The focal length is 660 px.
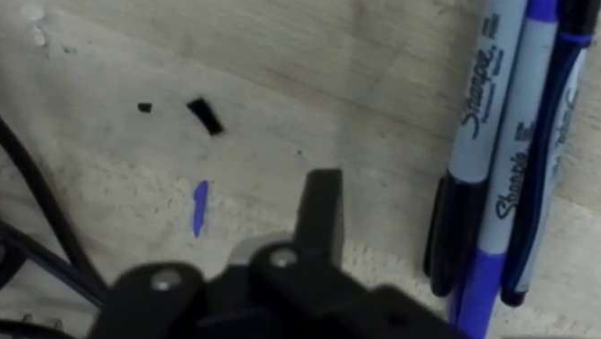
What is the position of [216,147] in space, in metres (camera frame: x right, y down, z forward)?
(-0.027, -0.007, 0.225)

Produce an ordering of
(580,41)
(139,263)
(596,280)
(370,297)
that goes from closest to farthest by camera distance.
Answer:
(370,297) → (580,41) → (596,280) → (139,263)

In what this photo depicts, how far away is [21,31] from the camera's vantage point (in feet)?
0.71

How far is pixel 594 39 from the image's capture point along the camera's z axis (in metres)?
0.18

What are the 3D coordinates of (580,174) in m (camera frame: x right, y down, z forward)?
(0.089, 0.002, 0.201)

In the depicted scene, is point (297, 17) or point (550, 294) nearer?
point (297, 17)

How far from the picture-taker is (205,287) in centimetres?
11.5

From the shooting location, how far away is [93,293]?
9.03 inches

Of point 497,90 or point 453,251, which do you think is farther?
point 453,251

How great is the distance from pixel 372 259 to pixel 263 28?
9.2 centimetres

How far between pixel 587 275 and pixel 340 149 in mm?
97

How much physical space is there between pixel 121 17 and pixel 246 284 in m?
0.12

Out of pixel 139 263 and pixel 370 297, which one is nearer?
pixel 370 297

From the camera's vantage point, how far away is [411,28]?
0.19 m

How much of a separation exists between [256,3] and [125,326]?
117 millimetres

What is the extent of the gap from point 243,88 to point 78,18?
5.3 cm

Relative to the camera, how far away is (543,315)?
0.771 ft

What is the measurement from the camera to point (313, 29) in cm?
19.5

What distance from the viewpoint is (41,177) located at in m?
0.24

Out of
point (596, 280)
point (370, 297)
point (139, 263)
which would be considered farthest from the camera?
point (139, 263)

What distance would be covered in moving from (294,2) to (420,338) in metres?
0.13

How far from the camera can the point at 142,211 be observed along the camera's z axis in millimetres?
247

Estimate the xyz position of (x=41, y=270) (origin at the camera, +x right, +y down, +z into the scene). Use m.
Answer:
(-0.097, 0.038, 0.272)
